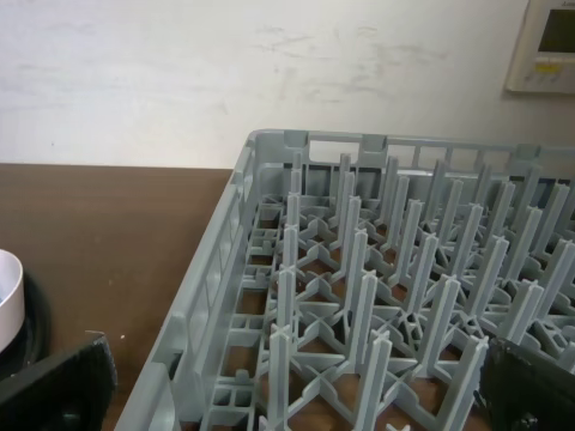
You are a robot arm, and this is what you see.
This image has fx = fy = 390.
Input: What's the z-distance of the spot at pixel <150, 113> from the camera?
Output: Approx. 23.0in.
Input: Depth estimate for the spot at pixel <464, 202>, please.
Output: Approx. 18.7in.
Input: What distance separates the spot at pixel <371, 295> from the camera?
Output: Approx. 10.1in.
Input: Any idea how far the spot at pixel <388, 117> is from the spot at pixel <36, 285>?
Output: Approx. 19.6in.
